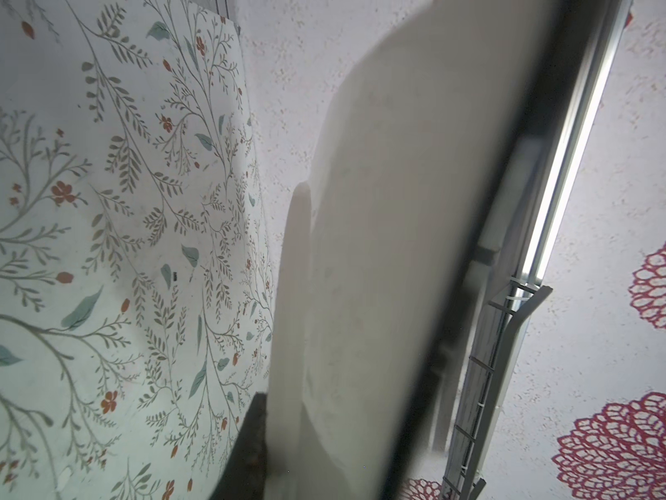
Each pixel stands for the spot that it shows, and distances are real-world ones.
I'd like to know the distance between the spot at (536, 375) and the spot at (564, 273).
20.4 cm
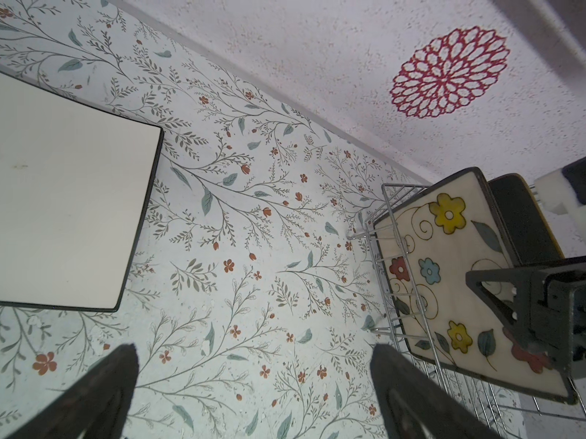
I'd like to know the distance between the spot at (191, 180) and the spot at (88, 42).
23.5 cm
